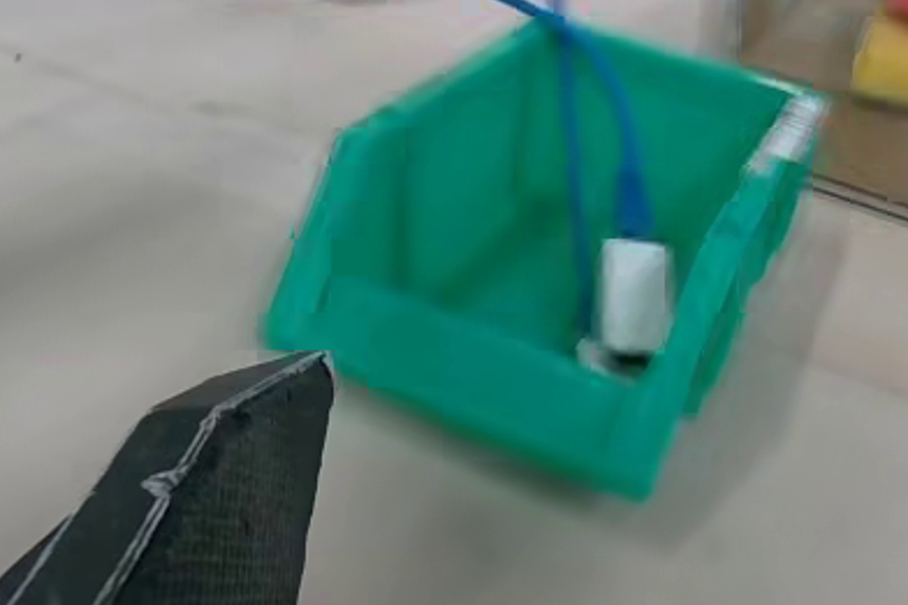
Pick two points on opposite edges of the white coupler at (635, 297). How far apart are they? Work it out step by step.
Real size ≈ 3.4 cm
Edge pixels: (635, 242), (635, 358)
Apparent size = 358 - 242 = 116 px
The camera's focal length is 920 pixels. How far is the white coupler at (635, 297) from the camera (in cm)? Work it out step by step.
Distance from the camera = focal length · real size / apparent size = 920 · 3.4 / 116 = 27.0 cm
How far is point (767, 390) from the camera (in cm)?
30.2
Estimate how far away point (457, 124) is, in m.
0.284
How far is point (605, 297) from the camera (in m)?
0.269
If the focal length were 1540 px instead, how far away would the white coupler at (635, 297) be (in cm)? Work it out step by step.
Distance from the camera = focal length · real size / apparent size = 1540 · 3.4 / 116 = 45.1 cm
